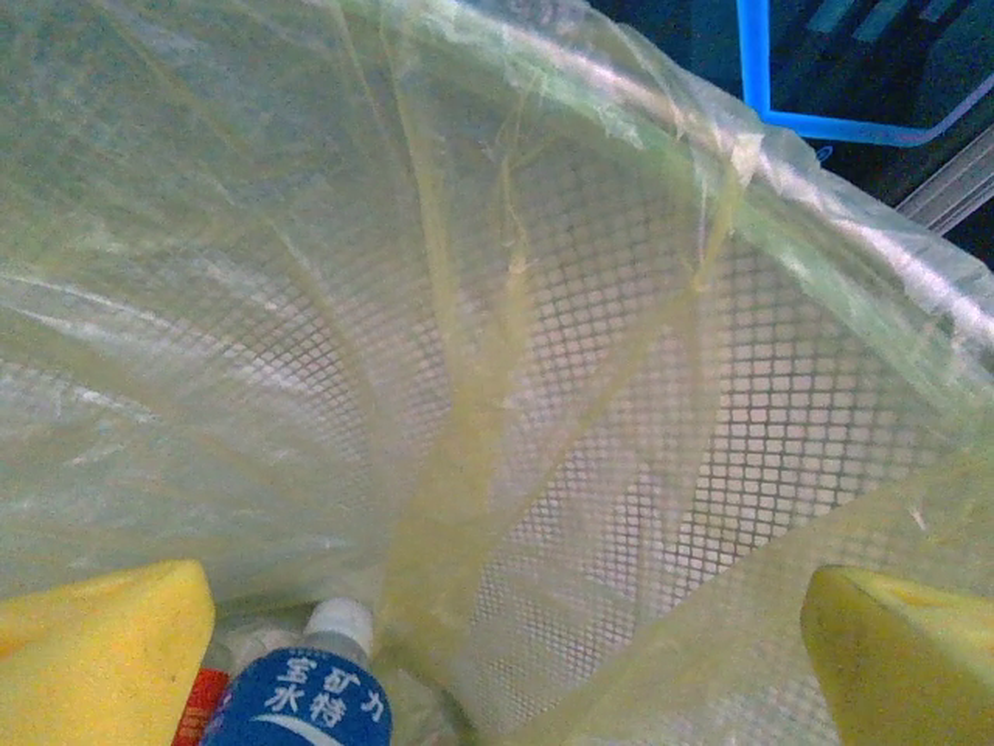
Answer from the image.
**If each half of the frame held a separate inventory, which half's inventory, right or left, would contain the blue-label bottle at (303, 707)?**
left

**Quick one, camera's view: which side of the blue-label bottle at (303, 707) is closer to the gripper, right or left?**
right

